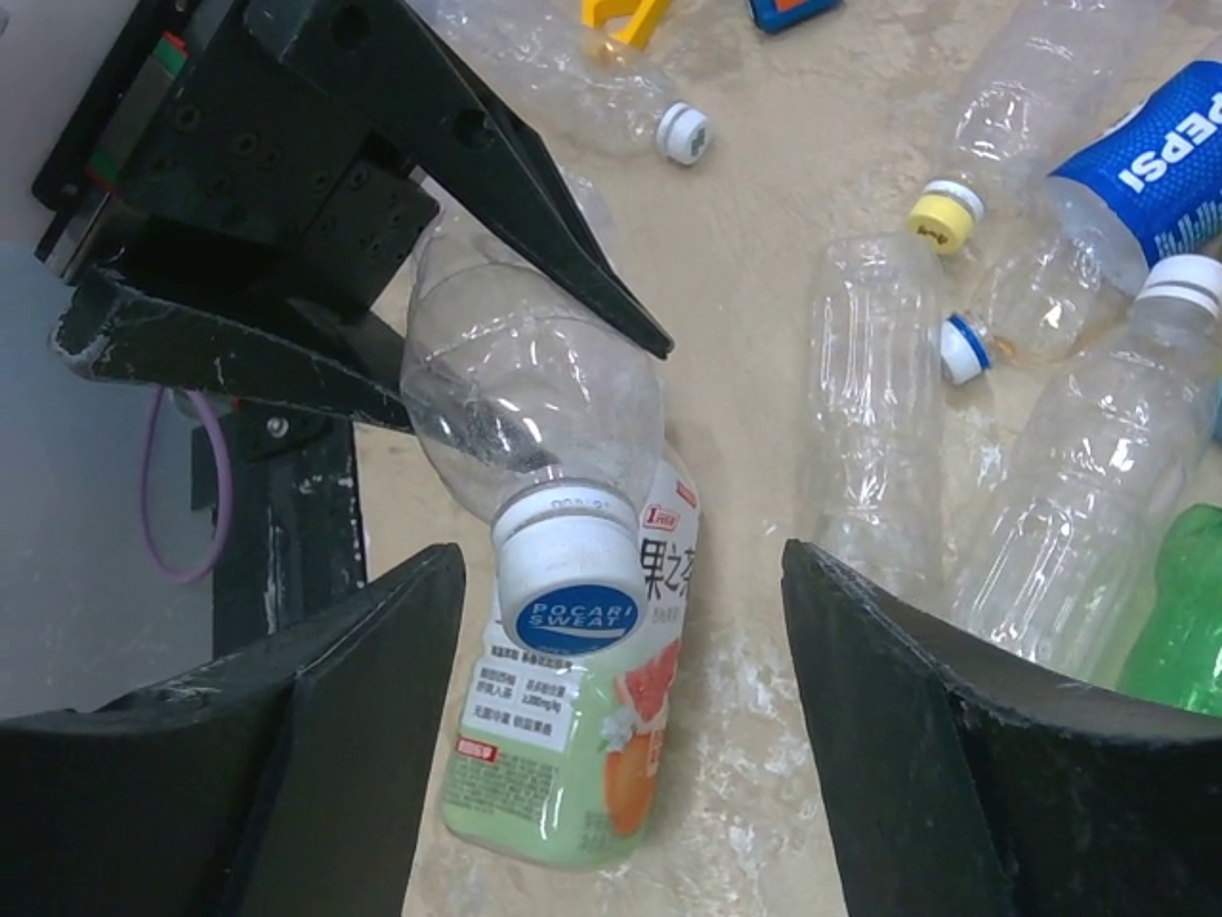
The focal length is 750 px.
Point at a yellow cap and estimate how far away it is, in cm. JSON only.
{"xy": [940, 218], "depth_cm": 35.2}
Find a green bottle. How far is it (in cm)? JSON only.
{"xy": [1173, 667], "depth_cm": 26.4}
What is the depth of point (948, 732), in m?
0.074
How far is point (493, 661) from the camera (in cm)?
32.0
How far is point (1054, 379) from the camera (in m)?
0.318
